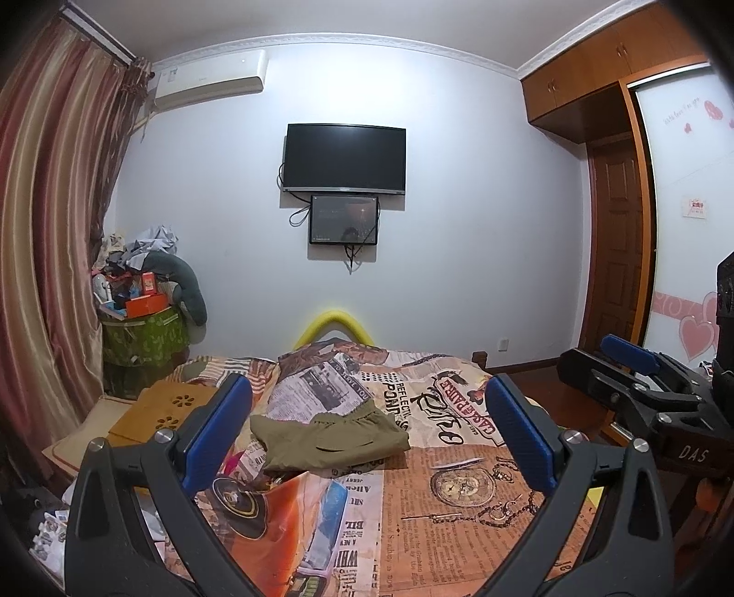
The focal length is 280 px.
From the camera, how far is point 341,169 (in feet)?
5.08

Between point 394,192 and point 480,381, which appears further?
point 394,192

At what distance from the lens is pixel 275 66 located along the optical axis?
140.3 cm

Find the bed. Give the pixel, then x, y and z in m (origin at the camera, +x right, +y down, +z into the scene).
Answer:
[459,505], at (0.160, 0.371, 0.378)

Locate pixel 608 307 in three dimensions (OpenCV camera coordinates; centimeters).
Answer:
(195.4, 10.0, 169.1)

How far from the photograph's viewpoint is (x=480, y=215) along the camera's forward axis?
1787mm

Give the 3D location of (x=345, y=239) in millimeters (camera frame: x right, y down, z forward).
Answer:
(-138, -330, 1623)

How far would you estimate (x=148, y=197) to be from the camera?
144.4 centimetres

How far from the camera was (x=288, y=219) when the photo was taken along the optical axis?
5.361 feet

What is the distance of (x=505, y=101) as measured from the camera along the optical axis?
165.1 centimetres

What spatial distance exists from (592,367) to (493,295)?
1.98 meters

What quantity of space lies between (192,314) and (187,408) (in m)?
1.02

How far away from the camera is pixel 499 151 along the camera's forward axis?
1.72 m

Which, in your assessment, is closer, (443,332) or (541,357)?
(443,332)

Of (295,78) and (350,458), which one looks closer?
(350,458)

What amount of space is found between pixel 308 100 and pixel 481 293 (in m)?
1.78

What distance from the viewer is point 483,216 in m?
1.79

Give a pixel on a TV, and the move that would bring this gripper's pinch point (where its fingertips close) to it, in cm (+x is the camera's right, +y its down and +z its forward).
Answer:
(344, 159), offset (-14.3, -84.4, 140.8)

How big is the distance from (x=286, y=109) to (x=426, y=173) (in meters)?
1.02
